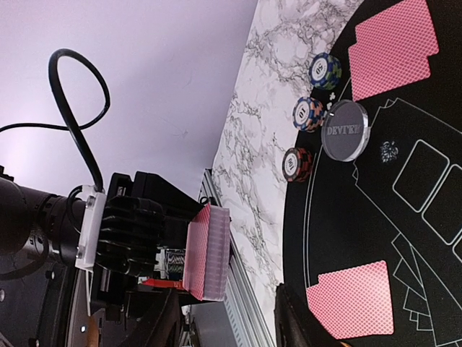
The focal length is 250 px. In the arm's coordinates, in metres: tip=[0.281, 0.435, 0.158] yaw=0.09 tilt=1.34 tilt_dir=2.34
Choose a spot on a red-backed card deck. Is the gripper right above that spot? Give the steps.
Red-backed card deck: pixel (350, 300)
Where the gripper would land: (409, 266)
Error right in the picture ~ -0.065 m
Error up in the picture ~ -0.025 m
Picture right, in the arm's axes = (cos(yaw), sin(yaw)) = (cos(0.09), sin(0.09)) = (0.996, 0.090)
Picture up, in the arm's axes = (-sin(yaw), cos(yaw)) = (-0.090, 0.996)
Move = error right * picture right + error up * picture up = -0.065 * (0.996, 0.090) + (-0.025) * (-0.090, 0.996) = (-0.062, -0.031) m
Goal = tip + move = (0.281, 0.435) + (-0.062, -0.031) = (0.219, 0.404) m
Length of the move = sqrt((-0.062)**2 + (-0.031)**2) = 0.069 m
Lined up (within 0.02 m)? 0.069 >= 0.02, so no
